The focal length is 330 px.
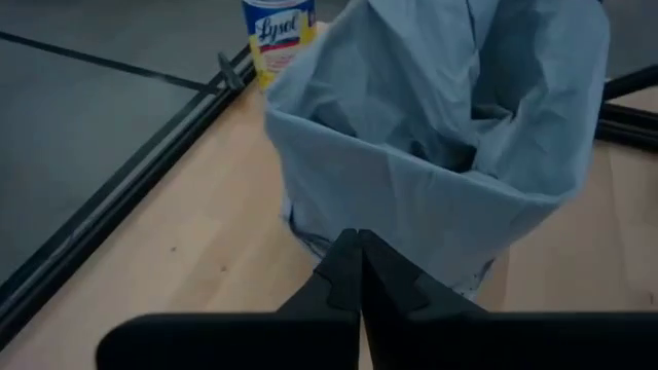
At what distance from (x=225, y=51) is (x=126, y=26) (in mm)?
936

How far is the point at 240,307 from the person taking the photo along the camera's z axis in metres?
0.37

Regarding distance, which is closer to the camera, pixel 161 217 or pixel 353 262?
pixel 353 262

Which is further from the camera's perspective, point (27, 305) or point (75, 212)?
point (75, 212)

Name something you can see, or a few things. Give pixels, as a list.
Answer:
- grey liner (432, 154)

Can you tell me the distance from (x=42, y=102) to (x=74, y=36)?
803mm

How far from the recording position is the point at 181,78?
216.9 cm

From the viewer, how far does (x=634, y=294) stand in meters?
0.38

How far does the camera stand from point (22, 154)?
1.75 metres

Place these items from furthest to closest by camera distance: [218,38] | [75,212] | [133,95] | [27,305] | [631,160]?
[218,38]
[133,95]
[75,212]
[631,160]
[27,305]

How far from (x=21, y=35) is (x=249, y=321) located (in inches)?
140.98

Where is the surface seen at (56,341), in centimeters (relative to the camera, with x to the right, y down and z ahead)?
(-29.0, 16.2, 34.7)

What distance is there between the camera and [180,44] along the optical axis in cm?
242.2

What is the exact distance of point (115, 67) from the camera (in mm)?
2254

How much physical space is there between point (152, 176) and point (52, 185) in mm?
1597

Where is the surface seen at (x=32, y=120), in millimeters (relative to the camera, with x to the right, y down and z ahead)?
(-1737, -390, 1913)

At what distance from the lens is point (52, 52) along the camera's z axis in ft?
7.73

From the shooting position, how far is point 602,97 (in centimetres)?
48.1
